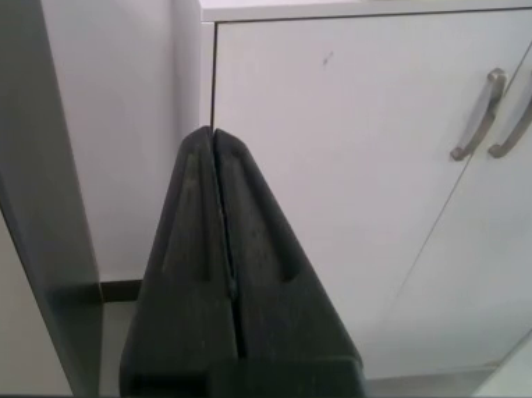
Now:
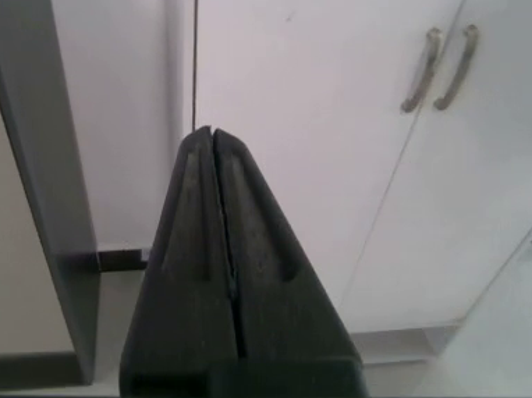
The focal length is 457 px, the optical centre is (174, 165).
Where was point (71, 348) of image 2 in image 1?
[72, 397]
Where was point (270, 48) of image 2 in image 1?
[302, 94]
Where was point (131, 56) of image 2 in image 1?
[136, 81]
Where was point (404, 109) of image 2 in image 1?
[454, 156]
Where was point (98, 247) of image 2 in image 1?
[100, 277]
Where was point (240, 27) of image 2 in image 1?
[266, 71]
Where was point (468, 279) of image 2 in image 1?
[509, 324]
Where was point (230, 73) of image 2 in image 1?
[253, 122]
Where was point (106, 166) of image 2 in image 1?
[109, 195]
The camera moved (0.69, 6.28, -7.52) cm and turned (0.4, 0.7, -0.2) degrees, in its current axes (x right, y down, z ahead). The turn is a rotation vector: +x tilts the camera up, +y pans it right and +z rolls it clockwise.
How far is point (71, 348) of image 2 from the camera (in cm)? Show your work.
Match in image 1: (72, 397)
Lens distortion: small
Without the rotation = (72, 397) rotated by (-0.4, -0.7, 0.2) degrees = (65, 401)
Shift in y = 401 - 348 = 53 px
Pixels from centre = 401 - 165 = 236 px
Depth = (focal length · move down - pixels from centre · move ahead) / shift = (457 · 6.28 - 236 · (-7.52)) / 53 = (2869.96 - (-1774.72)) / 53 = 4644.68 / 53 = 87.6 cm
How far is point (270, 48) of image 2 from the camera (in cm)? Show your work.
Match in image 1: (302, 94)
Lens distortion: small
Without the rotation = (302, 94) rotated by (-0.4, -0.7, 0.2) degrees = (296, 98)
Shift in y = 98 - 48 = 50 px
Pixels from centre = 98 - 165 = -67 px
Depth = (focal length · move down - pixels from centre · move ahead) / shift = (457 · 6.28 - (-67) · (-7.52)) / 50 = (2869.96 - 503.84) / 50 = 2366.12 / 50 = 47.3 cm
